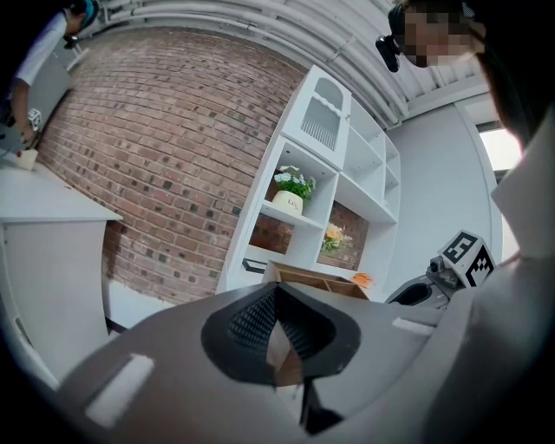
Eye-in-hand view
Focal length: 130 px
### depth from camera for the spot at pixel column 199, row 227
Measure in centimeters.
around 60.1cm

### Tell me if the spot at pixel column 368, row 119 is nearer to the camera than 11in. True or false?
false

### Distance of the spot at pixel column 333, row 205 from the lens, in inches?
around 36.2in

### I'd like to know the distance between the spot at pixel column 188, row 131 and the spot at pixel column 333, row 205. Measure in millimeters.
around 1040mm

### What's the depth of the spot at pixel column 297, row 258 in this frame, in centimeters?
around 57.0cm

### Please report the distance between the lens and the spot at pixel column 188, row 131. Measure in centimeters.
around 55.0cm

